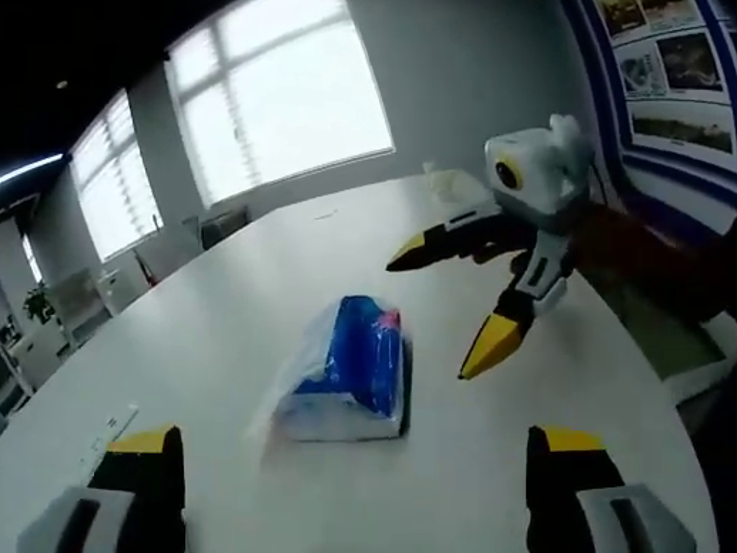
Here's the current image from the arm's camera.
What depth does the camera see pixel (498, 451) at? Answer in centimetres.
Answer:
It's roughly 16.4 cm from the lens.
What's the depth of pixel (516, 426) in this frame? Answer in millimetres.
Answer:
That's 176 mm.
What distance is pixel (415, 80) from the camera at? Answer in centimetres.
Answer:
It's about 174.9 cm away.
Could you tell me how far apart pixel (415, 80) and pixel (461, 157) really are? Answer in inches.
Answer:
Just about 25.0 in.
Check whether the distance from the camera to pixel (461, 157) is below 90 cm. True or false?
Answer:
false
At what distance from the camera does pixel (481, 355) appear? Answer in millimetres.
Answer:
It's roughly 173 mm from the lens.
